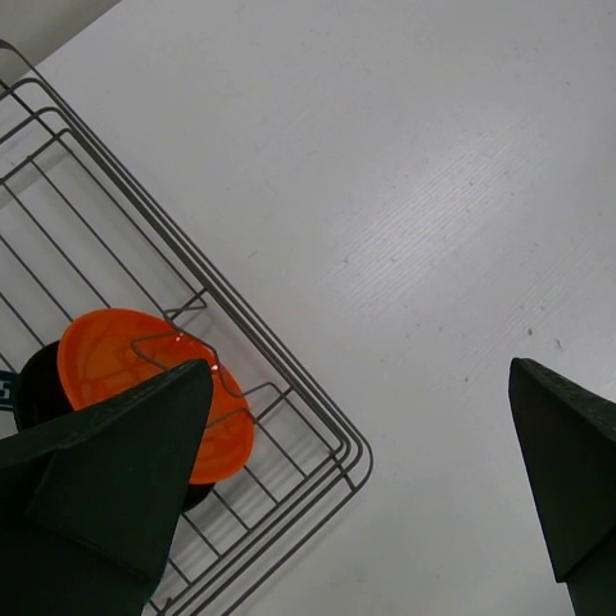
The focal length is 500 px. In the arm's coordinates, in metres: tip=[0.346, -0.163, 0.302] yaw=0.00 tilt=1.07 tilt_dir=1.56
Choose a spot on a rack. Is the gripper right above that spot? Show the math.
Rack: pixel (66, 238)
Going straight down, the gripper lands at: (367, 395)
Gap right in the image: about -0.263 m
Gap up in the image: about 0.138 m
Image right, in the arm's axes = (cos(yaw), sin(yaw)) = (cos(0.00), sin(0.00)) = (1.000, 0.000)
Image up, in the arm's axes = (-sin(yaw), cos(yaw)) = (0.000, 1.000)
Move = gap right * image right + gap up * image up = -0.263 * (1.000, 0.000) + 0.138 * (0.000, 1.000) = (-0.263, 0.138) m
Target = tip + move = (0.346, -0.163) + (-0.263, 0.138) = (0.083, -0.025) m
Length of the move = sqrt((-0.263)^2 + 0.138^2) = 0.297 m
Lined up (within 0.02 m)? 0.297 >= 0.02, so no
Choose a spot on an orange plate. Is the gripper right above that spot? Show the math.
Orange plate: pixel (99, 365)
Going straight down, the gripper lands at: (367, 395)
Gap right in the image: about -0.174 m
Gap up in the image: about 0.018 m
Image right, in the arm's axes = (cos(yaw), sin(yaw)) = (cos(0.00), sin(0.00)) = (1.000, 0.000)
Image up, in the arm's axes = (-sin(yaw), cos(yaw)) = (0.000, 1.000)
Move = gap right * image right + gap up * image up = -0.174 * (1.000, 0.000) + 0.018 * (0.000, 1.000) = (-0.174, 0.018) m
Target = tip + move = (0.346, -0.163) + (-0.174, 0.018) = (0.172, -0.145) m
Length of the move = sqrt((-0.174)^2 + 0.018^2) = 0.175 m
Lined up (within 0.02 m)? 0.175 >= 0.02, so no
